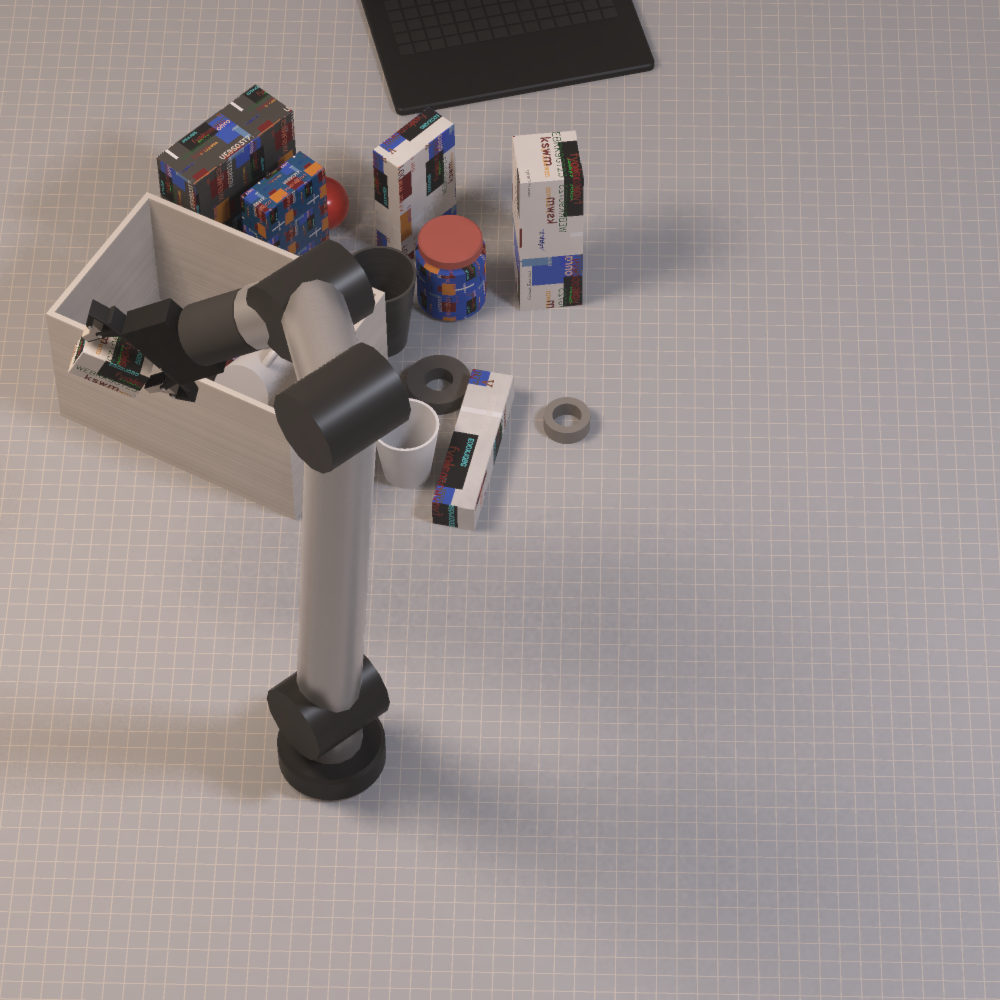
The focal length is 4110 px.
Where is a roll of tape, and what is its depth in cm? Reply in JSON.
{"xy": [434, 372], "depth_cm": 451.6}
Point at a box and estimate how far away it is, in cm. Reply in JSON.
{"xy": [111, 364], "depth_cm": 406.6}
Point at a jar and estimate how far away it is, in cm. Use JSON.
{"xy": [451, 268], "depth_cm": 450.6}
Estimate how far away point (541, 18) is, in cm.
485.2
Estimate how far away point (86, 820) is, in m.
4.17
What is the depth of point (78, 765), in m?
4.21
